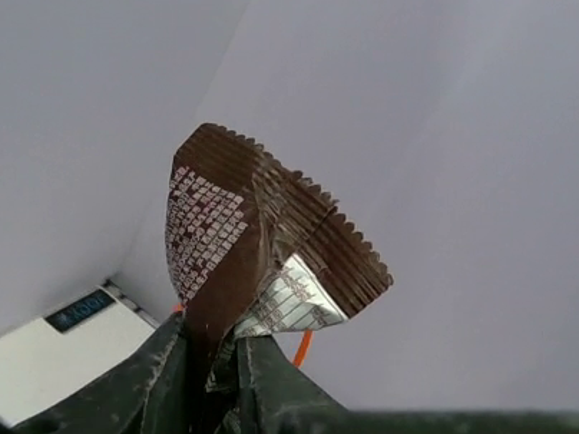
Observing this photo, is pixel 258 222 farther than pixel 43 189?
No

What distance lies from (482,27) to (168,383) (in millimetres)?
581

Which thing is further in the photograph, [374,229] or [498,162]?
[374,229]

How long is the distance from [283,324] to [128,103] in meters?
0.496

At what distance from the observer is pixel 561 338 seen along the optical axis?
628 millimetres

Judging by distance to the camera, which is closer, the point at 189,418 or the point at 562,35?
the point at 189,418

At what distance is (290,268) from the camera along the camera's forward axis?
12.7cm

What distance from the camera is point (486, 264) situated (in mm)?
637

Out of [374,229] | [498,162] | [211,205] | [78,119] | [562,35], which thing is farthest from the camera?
[374,229]

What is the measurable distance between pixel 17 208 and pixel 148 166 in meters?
0.208

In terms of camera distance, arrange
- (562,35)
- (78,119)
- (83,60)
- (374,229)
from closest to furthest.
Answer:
(83,60) → (78,119) → (562,35) → (374,229)

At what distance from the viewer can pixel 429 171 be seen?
63.6cm

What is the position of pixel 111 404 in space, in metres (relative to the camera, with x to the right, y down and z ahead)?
(-0.027, 0.028, 0.080)

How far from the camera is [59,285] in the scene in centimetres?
66.2

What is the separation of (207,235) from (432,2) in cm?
53.8

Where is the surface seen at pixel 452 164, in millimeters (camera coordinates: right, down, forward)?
(172, -55, 626)

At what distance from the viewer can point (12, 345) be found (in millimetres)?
592

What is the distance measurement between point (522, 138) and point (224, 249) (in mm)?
536

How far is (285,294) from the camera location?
0.408ft

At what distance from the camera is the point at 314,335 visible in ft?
2.369

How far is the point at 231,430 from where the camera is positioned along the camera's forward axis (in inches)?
4.55

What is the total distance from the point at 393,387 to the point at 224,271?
2.045 ft

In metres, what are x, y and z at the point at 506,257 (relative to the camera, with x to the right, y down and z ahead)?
(0.233, 0.045, 0.629)
